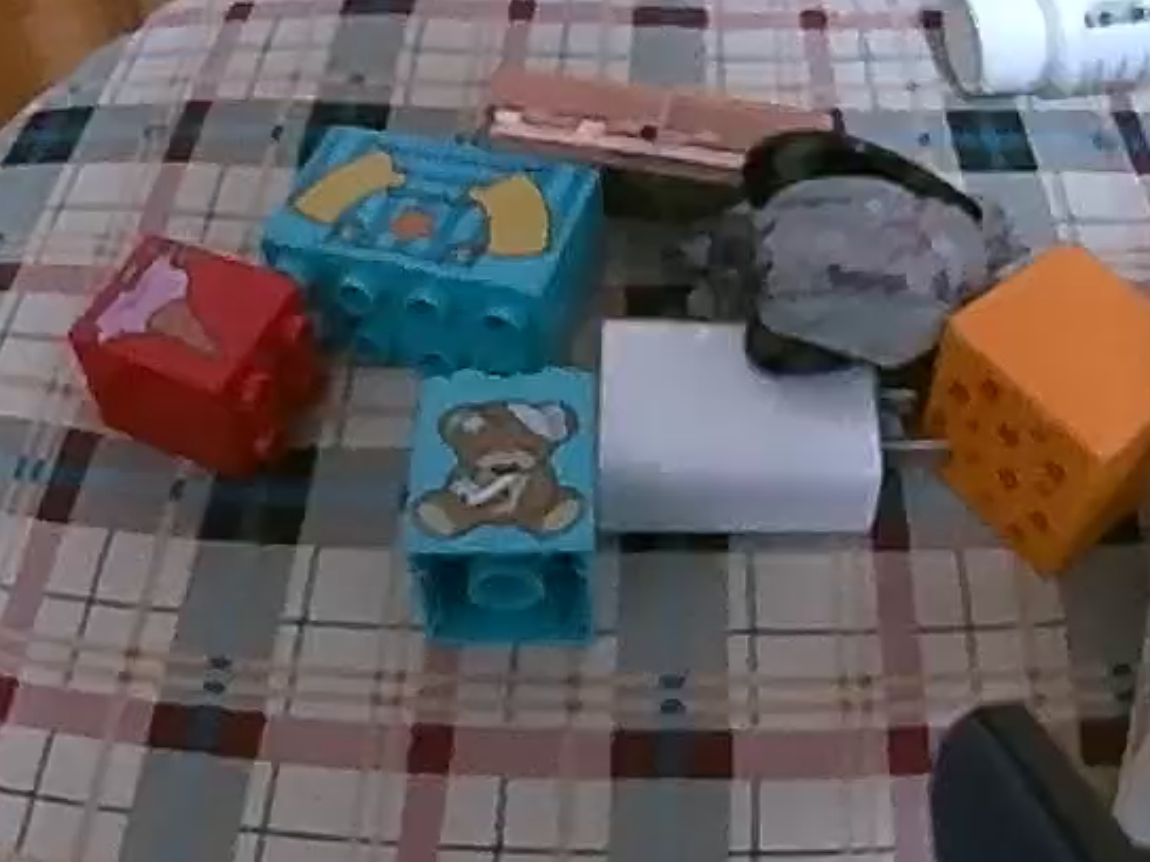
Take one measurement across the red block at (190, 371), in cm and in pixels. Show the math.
Actual span: about 4.3 cm
Endpoints: (153, 447), (247, 260)
Apparent span = sqrt((247 - 153)^2 + (447 - 260)^2) = 209 px
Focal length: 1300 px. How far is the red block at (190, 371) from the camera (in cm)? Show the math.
Distance from the camera = focal length * actual span / apparent span = 1300 * 4.3 / 209 = 26.7 cm
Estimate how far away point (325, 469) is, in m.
0.261
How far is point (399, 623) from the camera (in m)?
0.236
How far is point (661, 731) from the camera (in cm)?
21.4
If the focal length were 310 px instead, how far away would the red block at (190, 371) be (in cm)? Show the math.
Distance from the camera = focal length * actual span / apparent span = 310 * 4.3 / 209 = 6.4 cm
